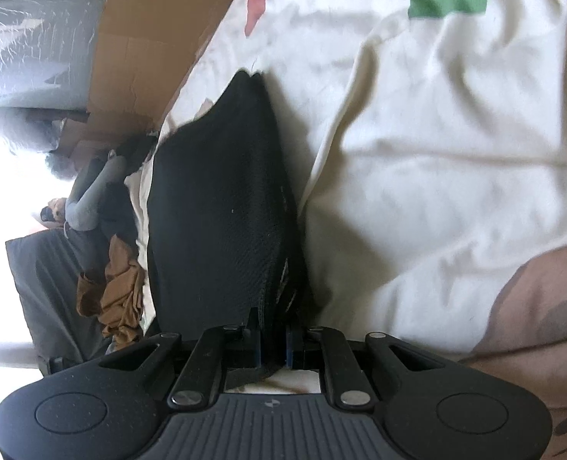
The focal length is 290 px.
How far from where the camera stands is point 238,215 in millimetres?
166

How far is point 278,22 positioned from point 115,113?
24.30 inches

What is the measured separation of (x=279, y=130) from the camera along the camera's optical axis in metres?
0.179

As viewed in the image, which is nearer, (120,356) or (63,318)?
(120,356)

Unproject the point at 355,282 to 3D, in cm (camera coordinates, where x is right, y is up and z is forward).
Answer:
(3.6, -2.6, 13.7)

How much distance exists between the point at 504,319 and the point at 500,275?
0.017 meters

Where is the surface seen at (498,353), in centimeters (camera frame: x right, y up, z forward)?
(7.8, -4.3, 7.5)

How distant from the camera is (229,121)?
7.91 inches

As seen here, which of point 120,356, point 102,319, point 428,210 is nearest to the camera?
point 120,356

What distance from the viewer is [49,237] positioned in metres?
0.698

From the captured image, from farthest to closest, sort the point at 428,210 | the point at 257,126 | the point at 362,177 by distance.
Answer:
the point at 257,126, the point at 362,177, the point at 428,210

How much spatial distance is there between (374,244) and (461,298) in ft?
0.165

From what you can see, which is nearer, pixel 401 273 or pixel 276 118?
pixel 401 273

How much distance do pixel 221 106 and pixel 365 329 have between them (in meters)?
0.195

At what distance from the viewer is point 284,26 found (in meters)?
0.205

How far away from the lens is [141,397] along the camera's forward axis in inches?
1.95

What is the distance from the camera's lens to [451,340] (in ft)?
0.290

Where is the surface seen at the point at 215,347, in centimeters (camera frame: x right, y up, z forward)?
(-2.0, -3.4, 7.7)

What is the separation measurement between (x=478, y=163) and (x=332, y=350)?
0.288ft

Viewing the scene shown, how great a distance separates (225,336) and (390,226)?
8.3cm

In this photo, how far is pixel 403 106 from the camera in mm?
118

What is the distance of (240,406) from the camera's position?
51mm

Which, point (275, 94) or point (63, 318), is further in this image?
point (63, 318)
